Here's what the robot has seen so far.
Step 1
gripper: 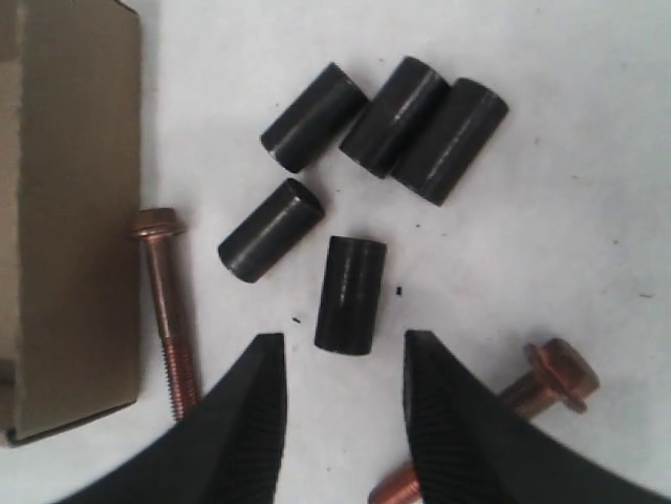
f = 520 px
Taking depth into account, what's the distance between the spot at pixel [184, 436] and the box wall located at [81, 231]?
Roughly 11.6 centimeters.
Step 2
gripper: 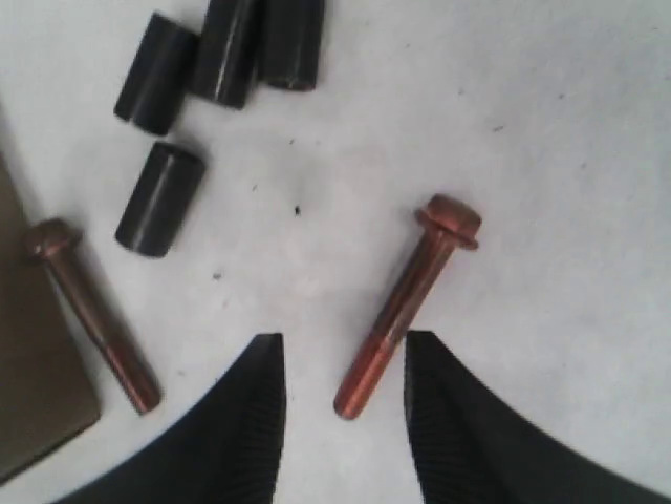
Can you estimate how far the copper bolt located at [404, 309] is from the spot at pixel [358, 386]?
Roughly 2.9 centimeters.
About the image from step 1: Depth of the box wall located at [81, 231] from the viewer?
Roughly 17.1 centimeters.
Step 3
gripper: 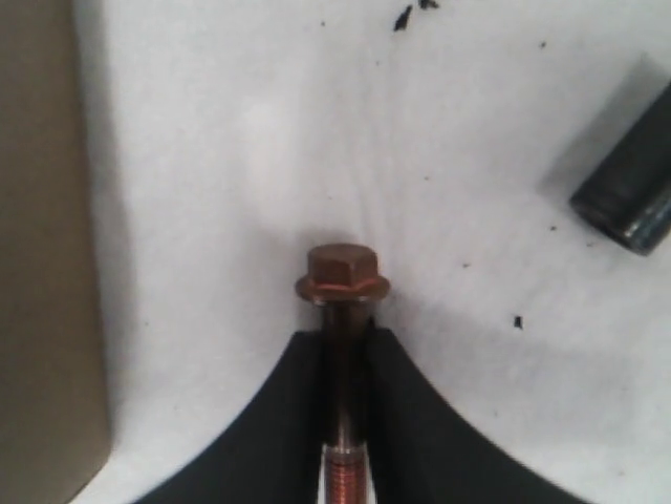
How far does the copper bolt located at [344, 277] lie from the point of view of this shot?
Roughly 10.4 centimeters.
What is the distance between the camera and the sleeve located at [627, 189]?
Roughly 10.1 centimeters.
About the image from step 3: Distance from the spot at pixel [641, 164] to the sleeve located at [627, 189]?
Roughly 0.5 centimeters.
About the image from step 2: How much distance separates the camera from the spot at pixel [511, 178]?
Roughly 15.4 centimeters.
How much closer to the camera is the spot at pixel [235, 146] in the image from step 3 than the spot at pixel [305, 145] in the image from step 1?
4.0 centimeters.
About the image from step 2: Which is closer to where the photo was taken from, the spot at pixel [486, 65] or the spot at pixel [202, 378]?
The spot at pixel [486, 65].
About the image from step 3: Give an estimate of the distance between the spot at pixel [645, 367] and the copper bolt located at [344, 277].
Roughly 7.1 centimeters.
